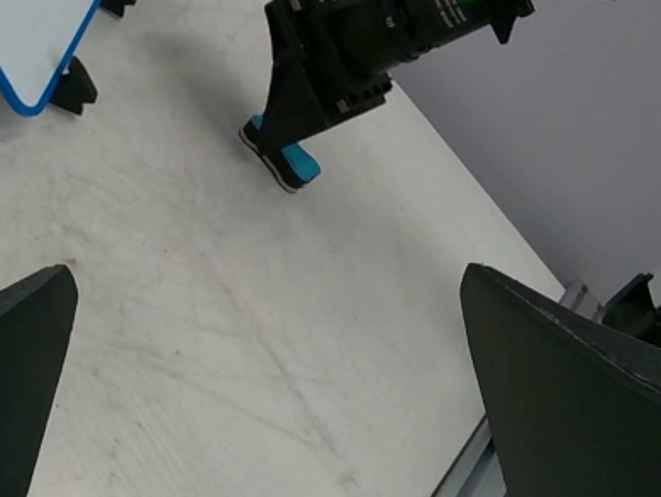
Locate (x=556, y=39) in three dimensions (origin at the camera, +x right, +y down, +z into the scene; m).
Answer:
(0.278, -0.258, 0.828)

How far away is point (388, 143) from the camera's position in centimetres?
74.2

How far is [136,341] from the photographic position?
14.32 inches

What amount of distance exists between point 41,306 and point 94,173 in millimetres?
307

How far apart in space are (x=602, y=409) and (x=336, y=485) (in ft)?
1.109

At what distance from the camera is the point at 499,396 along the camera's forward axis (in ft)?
0.436

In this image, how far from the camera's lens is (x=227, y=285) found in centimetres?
43.7

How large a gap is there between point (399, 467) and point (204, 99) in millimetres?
320

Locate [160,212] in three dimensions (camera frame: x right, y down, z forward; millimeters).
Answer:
(-113, -24, 432)

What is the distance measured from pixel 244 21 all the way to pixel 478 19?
32.5 centimetres

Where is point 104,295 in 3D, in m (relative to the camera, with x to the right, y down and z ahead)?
(-0.127, 0.027, 0.366)

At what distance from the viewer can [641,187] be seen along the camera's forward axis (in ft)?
2.725

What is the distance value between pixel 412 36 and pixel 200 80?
0.199 meters

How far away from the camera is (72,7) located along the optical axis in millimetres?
435

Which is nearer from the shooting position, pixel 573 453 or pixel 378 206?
pixel 573 453

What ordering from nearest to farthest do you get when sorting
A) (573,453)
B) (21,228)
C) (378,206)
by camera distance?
(573,453) → (21,228) → (378,206)

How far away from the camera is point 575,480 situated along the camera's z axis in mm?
101

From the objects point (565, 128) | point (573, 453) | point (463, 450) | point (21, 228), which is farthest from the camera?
point (565, 128)

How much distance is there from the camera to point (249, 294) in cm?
44.9

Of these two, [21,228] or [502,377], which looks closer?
[502,377]

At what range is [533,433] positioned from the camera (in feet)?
0.381

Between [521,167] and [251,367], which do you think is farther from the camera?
[521,167]

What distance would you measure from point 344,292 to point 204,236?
129mm
